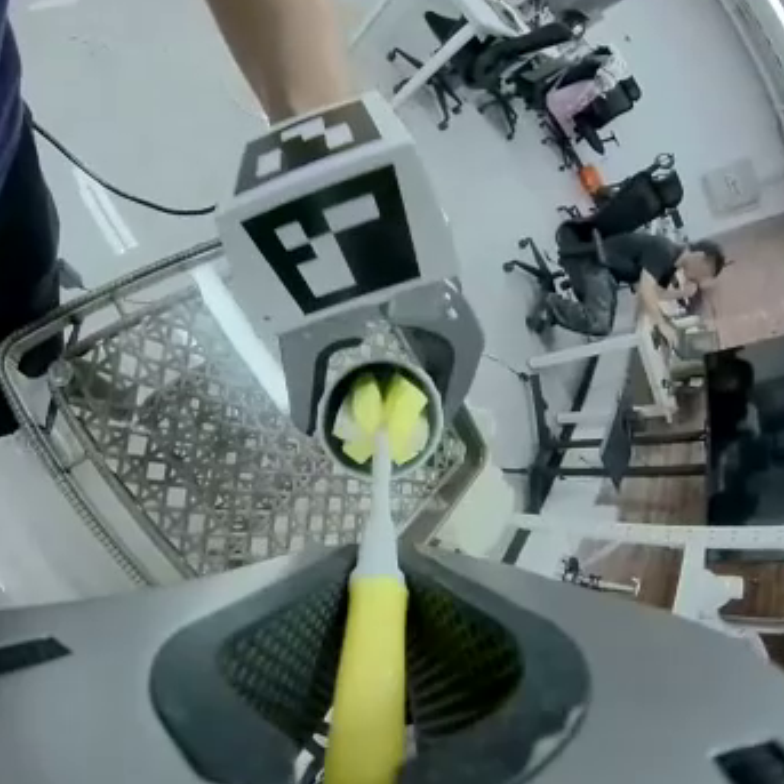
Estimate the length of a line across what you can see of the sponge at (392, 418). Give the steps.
True size ≈ 5.5 cm
Edges: (337, 418), (426, 418)
Apparent size = 426 − 337 = 89 px
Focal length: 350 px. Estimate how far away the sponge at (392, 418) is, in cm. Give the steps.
Distance = focal length × true size / apparent size = 350 × 5.5 / 89 = 21.6 cm
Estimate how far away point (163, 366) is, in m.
0.40
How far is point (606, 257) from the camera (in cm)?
170.0
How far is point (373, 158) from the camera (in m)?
0.09
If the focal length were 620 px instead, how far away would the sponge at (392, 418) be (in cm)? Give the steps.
Distance = focal length × true size / apparent size = 620 × 5.5 / 89 = 38.3 cm
